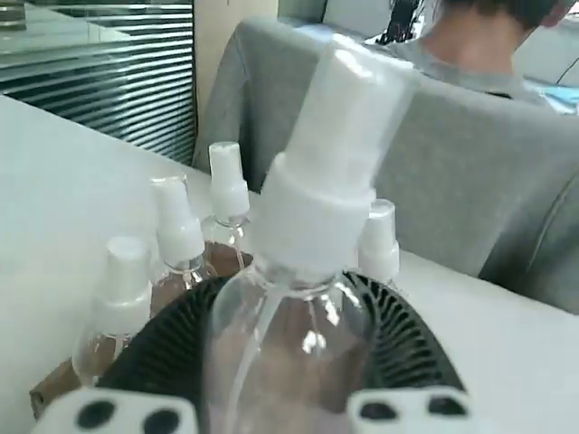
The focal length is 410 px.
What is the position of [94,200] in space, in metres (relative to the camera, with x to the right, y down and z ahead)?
(-0.200, -0.017, 0.404)

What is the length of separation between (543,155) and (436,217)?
0.382 ft

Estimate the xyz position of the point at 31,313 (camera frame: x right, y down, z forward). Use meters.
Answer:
(-0.186, 0.067, 0.285)

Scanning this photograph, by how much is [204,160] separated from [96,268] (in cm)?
23.0

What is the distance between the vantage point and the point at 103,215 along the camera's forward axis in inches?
15.28

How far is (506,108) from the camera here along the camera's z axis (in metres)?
0.38

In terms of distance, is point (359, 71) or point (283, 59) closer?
point (359, 71)

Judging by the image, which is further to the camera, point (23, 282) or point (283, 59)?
point (283, 59)

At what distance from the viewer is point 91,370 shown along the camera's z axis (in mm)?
169

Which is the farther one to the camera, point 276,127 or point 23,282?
point 276,127

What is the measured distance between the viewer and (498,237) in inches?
17.74

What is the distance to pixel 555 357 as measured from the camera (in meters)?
0.36

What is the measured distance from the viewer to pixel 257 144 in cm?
51.5

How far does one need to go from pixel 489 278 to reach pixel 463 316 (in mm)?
146

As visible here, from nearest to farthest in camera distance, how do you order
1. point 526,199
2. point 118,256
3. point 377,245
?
point 118,256 < point 377,245 < point 526,199

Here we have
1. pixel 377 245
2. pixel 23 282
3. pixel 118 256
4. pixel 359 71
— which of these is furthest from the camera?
pixel 23 282

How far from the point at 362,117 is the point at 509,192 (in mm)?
406

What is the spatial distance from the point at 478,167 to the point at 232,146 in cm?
28.2

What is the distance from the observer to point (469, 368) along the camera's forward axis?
13.05 inches

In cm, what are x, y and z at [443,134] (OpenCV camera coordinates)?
(14.5, -8.2, 40.5)

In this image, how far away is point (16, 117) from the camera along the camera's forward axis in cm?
50.5

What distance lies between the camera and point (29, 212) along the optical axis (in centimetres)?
36.9

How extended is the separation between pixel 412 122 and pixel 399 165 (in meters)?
0.05
